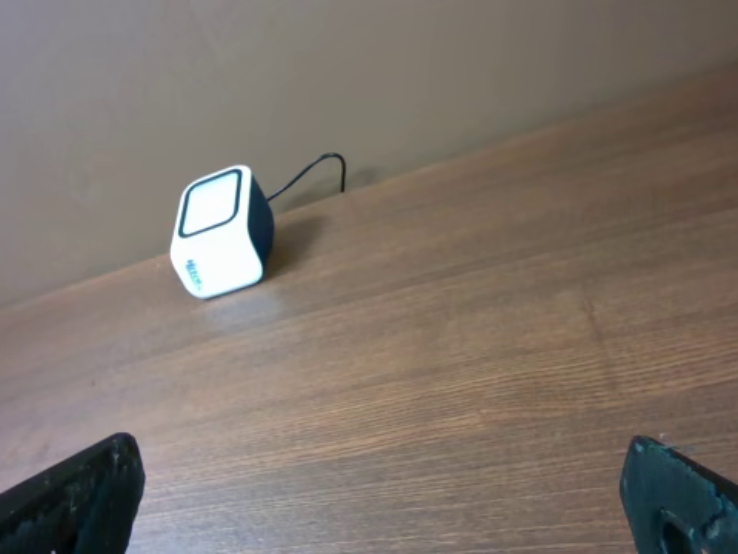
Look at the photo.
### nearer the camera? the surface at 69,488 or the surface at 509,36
The surface at 69,488

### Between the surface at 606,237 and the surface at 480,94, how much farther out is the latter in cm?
~21.0 centimetres

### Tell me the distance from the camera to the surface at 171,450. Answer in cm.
~35.9 centimetres

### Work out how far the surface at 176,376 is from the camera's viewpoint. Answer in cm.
~43.4 centimetres

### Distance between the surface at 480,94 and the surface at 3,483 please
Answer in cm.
~59.3 centimetres

